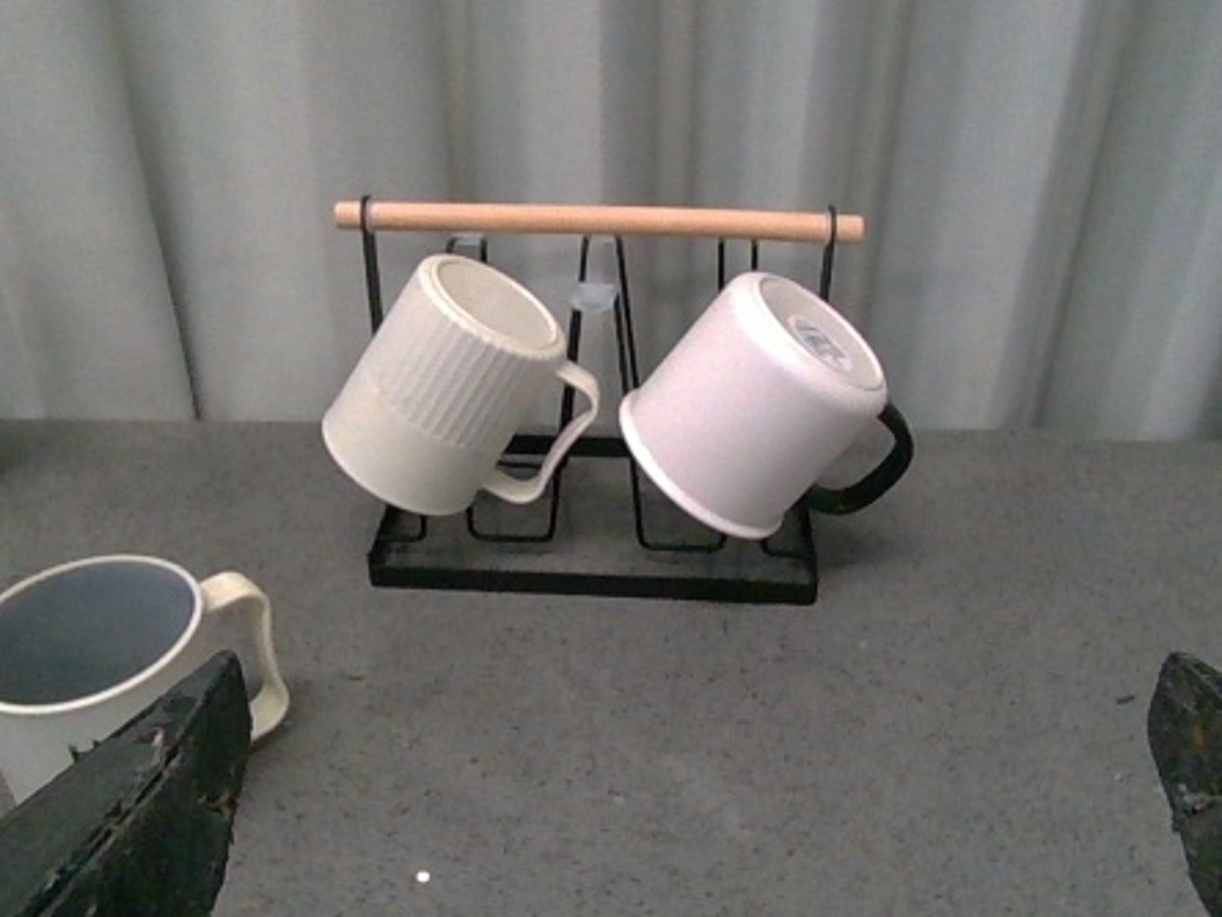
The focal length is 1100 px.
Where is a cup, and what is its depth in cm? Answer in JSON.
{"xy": [466, 351], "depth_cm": 46.7}
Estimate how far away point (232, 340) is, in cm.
69.2
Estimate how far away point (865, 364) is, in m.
0.481
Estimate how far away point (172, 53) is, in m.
0.606
